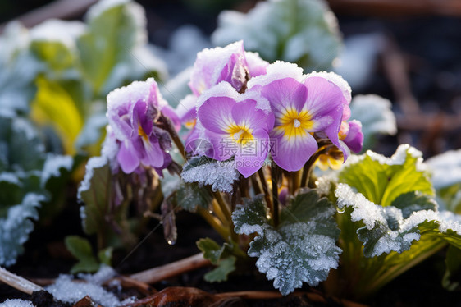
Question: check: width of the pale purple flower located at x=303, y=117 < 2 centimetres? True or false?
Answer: false

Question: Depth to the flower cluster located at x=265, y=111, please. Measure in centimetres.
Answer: approximately 31 centimetres

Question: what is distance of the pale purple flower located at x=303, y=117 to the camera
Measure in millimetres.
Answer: approximately 325 millimetres

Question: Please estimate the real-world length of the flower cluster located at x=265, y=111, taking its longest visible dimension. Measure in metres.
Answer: approximately 0.08 metres

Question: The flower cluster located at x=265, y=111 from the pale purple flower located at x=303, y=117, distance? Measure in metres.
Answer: approximately 0.02 metres

